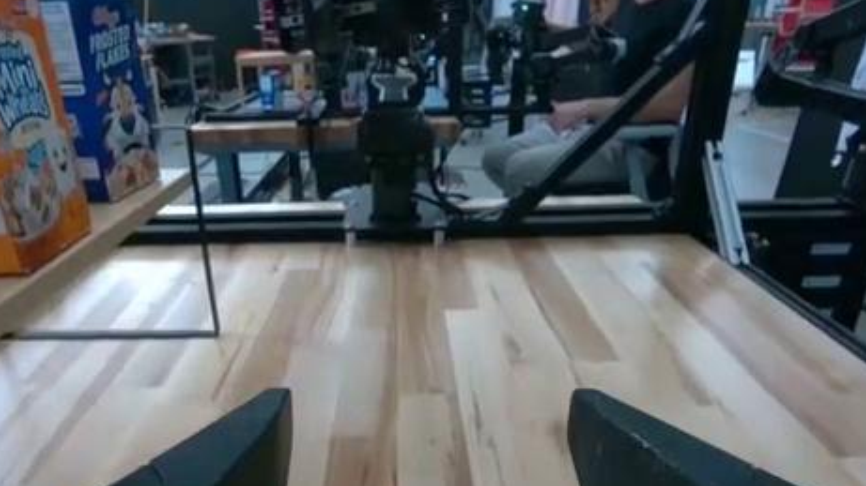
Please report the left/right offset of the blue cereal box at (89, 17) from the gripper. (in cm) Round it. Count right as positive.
-18
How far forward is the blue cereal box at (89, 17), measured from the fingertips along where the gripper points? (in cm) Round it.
29
